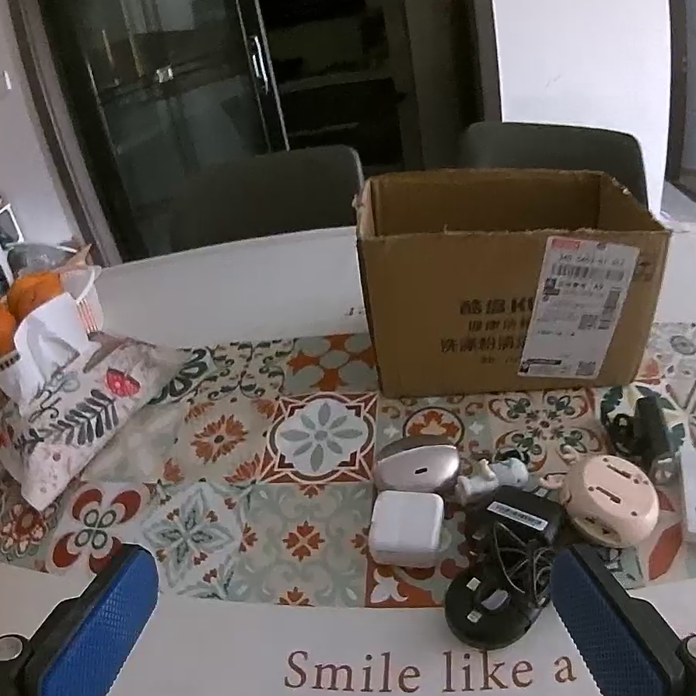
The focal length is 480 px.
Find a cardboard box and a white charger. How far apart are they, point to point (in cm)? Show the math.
Cardboard box: at (469, 261), depth ~ 30.7 cm
White charger: at (404, 535), depth ~ 28.5 cm
Difference across the image ~ 18.3 cm
Depth difference = 30.7 - 28.5 = 2.2 cm
Straight-line distance = sqrt(difference across the image**2 + depth difference**2) = sqrt(18.3**2 + 2.2**2) = 18.4 cm
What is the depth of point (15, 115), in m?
1.19
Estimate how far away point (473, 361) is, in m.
0.37
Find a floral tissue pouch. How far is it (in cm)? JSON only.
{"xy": [41, 443], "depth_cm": 36.1}
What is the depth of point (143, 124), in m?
1.38
